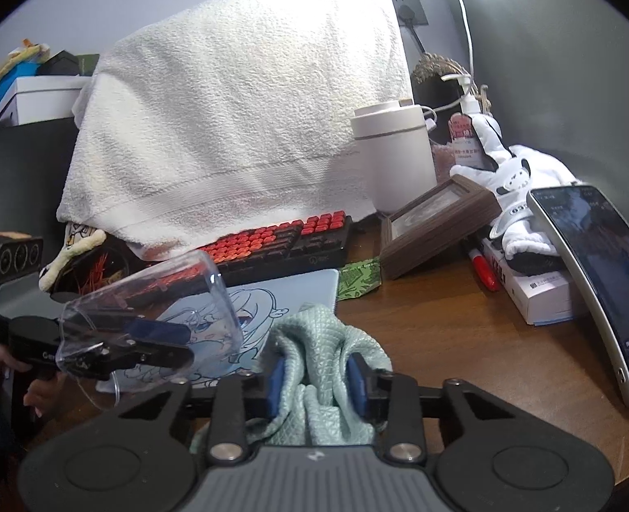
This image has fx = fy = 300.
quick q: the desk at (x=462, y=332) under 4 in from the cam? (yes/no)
no
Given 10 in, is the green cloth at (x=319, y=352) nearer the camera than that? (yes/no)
yes
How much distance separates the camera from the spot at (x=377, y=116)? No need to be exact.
about 13 in
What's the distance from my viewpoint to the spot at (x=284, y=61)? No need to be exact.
about 15 in
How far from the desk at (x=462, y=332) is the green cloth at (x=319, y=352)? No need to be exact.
about 4 in
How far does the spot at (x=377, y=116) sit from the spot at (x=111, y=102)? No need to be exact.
about 17 in
